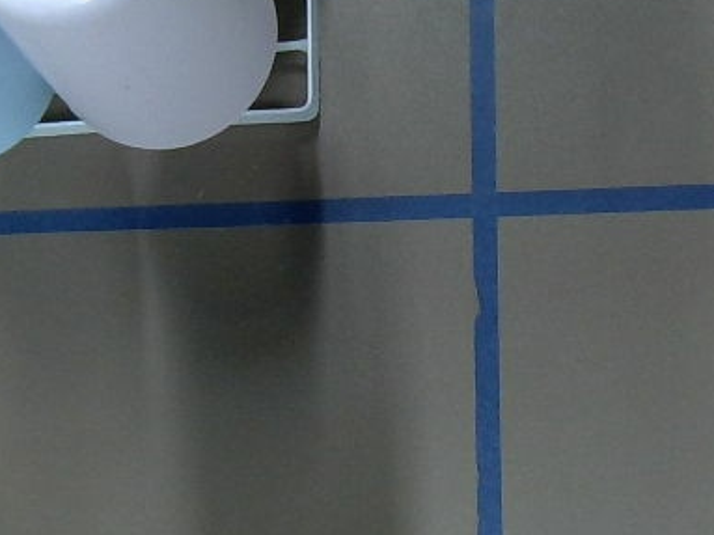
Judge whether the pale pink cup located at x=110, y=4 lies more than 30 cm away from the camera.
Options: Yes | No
No
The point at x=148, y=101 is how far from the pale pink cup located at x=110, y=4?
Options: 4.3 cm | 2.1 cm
4.3 cm
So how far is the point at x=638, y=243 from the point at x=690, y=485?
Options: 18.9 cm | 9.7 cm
9.7 cm
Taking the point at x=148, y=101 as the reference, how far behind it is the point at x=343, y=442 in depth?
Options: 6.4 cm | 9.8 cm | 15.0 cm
9.8 cm
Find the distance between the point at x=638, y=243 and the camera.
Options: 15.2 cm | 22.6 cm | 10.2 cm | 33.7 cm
33.7 cm
